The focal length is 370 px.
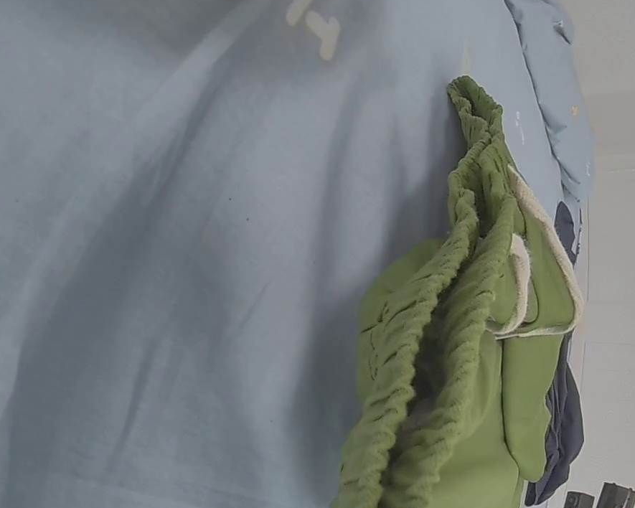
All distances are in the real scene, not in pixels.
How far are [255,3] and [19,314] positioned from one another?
0.127 meters

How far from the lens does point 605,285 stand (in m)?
0.944

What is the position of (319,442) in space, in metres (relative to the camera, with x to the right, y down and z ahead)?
(0.000, 0.078, 0.144)

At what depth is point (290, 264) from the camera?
0.142 metres

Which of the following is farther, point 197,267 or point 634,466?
point 634,466

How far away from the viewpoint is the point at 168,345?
10.3 centimetres

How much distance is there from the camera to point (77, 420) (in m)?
0.080

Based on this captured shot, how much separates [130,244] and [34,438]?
0.055 meters

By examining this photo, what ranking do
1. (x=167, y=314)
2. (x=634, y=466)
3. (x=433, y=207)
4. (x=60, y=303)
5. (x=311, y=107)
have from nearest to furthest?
(x=60, y=303) < (x=167, y=314) < (x=311, y=107) < (x=433, y=207) < (x=634, y=466)

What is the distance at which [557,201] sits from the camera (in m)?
0.718

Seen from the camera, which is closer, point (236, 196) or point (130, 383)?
point (130, 383)

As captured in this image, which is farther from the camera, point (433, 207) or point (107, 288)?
point (433, 207)

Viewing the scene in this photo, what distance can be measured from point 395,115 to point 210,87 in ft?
0.401

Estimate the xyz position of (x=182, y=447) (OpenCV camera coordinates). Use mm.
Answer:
(-43, 57, 101)

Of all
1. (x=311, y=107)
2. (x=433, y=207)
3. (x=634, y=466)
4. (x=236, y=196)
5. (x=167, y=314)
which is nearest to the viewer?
(x=167, y=314)

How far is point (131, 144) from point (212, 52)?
0.043m

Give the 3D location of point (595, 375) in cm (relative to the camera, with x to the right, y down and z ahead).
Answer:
(77.2, 30.7, 82.2)

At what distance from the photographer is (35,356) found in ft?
0.247

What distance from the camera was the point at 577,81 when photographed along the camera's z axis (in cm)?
70.5

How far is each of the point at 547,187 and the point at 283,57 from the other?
25.81 inches

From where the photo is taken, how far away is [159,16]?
0.347 feet

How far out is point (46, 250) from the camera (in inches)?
3.18

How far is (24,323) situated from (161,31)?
0.297ft
